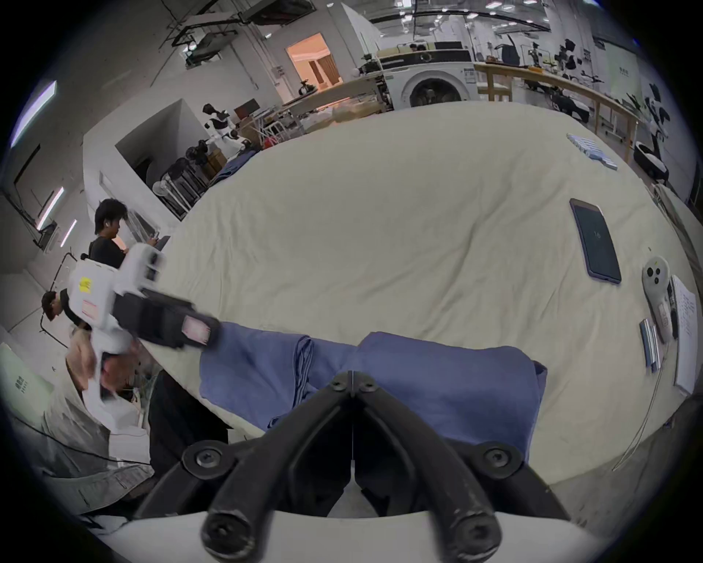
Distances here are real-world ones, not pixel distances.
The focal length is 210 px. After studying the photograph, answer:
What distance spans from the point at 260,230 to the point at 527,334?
53.5 centimetres

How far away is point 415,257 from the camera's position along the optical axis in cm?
27.7

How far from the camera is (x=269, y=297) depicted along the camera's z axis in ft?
1.091

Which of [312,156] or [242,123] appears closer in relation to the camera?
[312,156]

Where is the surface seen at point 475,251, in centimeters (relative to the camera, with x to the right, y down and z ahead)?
(16.7, -4.1, 24.8)

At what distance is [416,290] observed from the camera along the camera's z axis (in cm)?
25.2

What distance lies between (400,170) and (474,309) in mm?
337

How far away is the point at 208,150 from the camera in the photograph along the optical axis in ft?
10.826

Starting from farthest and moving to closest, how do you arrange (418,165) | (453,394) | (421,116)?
(421,116) > (418,165) > (453,394)

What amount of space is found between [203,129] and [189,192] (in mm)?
1520

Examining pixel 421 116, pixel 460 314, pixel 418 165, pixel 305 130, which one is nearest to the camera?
pixel 460 314

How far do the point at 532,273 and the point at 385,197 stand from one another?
280mm

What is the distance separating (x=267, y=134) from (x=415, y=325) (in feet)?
16.299

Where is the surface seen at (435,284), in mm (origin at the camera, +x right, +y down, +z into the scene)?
(105, 4, 246)

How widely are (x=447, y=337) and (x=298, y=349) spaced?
0.557 feet

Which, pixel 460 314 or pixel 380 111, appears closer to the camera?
pixel 460 314

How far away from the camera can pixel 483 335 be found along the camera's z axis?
194 millimetres

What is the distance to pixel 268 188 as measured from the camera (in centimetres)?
58.9

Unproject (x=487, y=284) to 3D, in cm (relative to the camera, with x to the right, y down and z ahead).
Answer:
(16.5, 0.4, 22.0)

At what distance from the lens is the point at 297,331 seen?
28.0 centimetres

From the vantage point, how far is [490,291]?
0.214m

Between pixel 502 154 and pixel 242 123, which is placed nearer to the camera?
pixel 502 154

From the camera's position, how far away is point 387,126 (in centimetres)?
60.4
